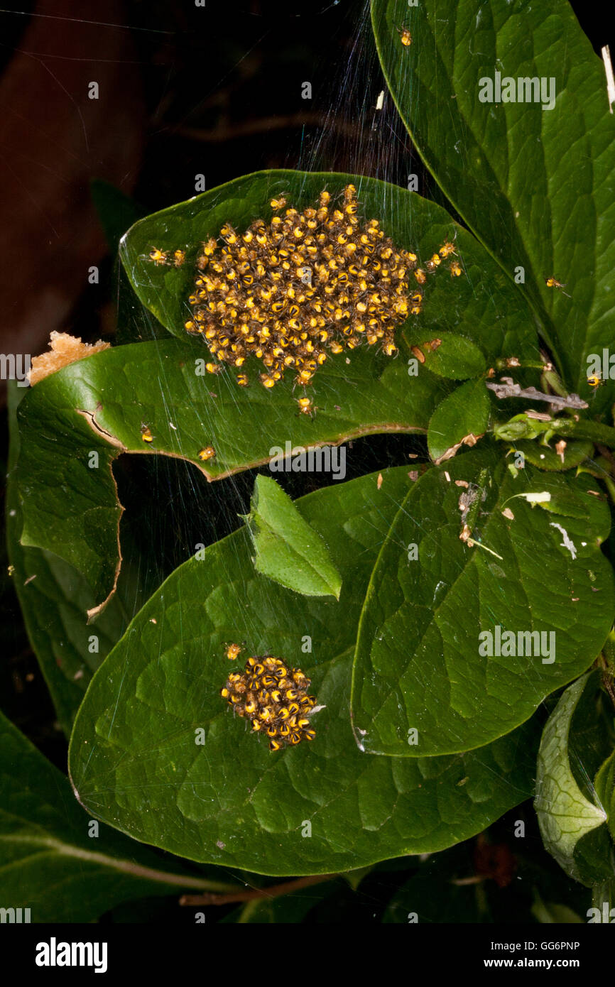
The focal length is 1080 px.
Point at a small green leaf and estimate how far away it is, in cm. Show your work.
Location: (289, 544)
Endpoints: (253, 488), (338, 599)
Apparent span = sqrt((338 - 253)**2 + (599 - 488)**2) = 140 px
True span ~ 1.1 cm
Depth = focal length * true span / apparent span = 1080 * 1.1 / 140 = 8.5 cm
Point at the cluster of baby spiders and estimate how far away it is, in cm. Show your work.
Location: (303, 288)
Endpoints: (184, 324), (457, 262)
Apparent span = sqrt((457 - 184)**2 + (324 - 262)**2) = 280 px
True span ~ 2.4 cm
Depth = focal length * true span / apparent span = 1080 * 2.4 / 280 = 9.3 cm
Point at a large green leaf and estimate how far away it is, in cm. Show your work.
Location: (216, 401)
Endpoints: (19, 480), (485, 255)
Apparent span = sqrt((485 - 19)**2 + (480 - 255)**2) = 517 px
True span ~ 4.6 cm
Depth = focal length * true span / apparent span = 1080 * 4.6 / 517 = 9.6 cm
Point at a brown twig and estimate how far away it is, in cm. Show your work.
Location: (257, 891)
Endpoints: (180, 903), (336, 875)
Apparent span = sqrt((336 - 180)**2 + (903 - 875)**2) = 158 px
True span ~ 1.6 cm
Depth = focal length * true span / apparent span = 1080 * 1.6 / 158 = 10.9 cm
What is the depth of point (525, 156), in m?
0.10
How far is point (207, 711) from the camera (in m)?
0.09
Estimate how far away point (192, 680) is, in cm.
9.4
